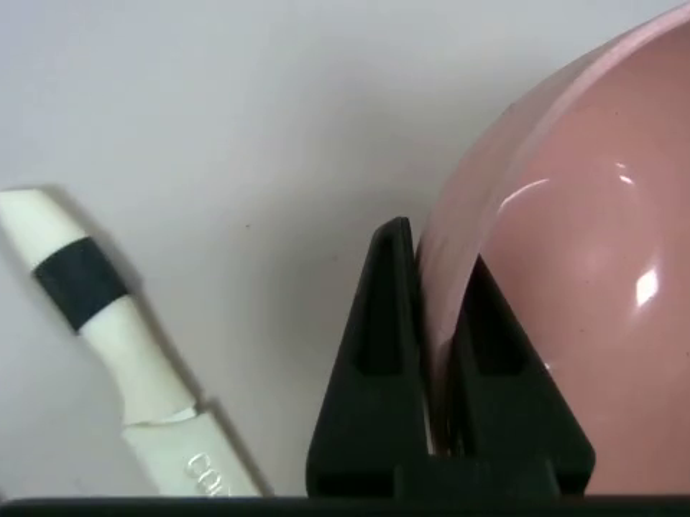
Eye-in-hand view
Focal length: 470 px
> Which would the camera see as farther away: the spot at (676, 147) or the spot at (278, 63)?
The spot at (278, 63)
> Less than 330 mm from the camera: is that where the spot at (124, 402) is? Reply YES or NO.
YES
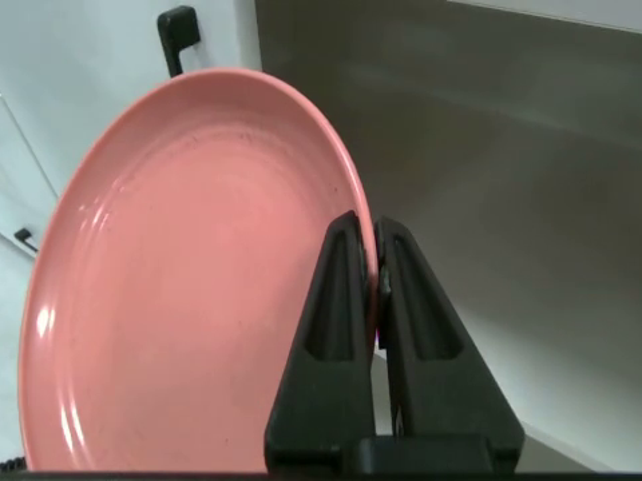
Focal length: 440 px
> Which would the camera see as farther away: the spot at (117, 150) or the spot at (2, 158)?
The spot at (2, 158)
> Less than 510 mm from the camera: is that where the spot at (104, 55) is? Reply YES or NO.
YES
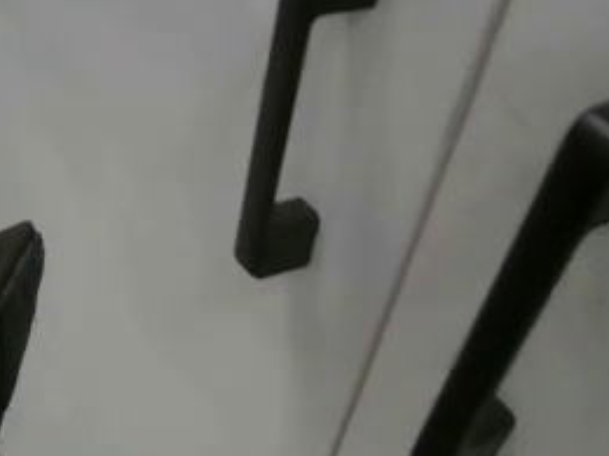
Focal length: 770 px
> Which would the camera see as farther away: the spot at (219, 288) or the spot at (62, 108)?
The spot at (62, 108)
> Less than 400 mm from the camera: is that where the spot at (211, 134) is? Reply YES or NO.
YES
